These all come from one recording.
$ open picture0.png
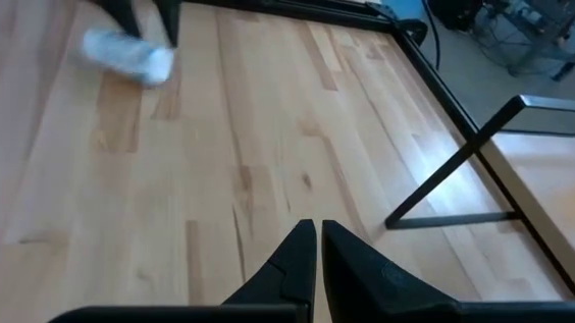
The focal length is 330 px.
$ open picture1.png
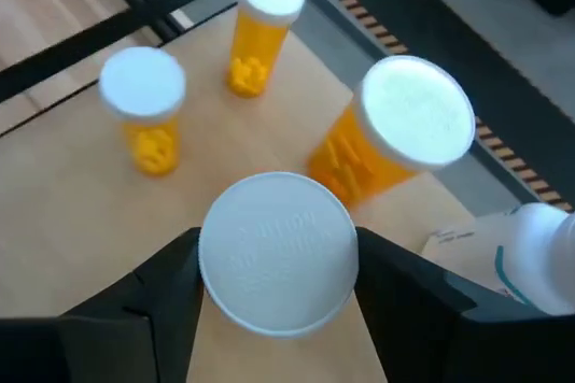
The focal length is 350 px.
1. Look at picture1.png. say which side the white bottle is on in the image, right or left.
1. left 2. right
2.
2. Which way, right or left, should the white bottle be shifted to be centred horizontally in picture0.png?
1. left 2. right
2.
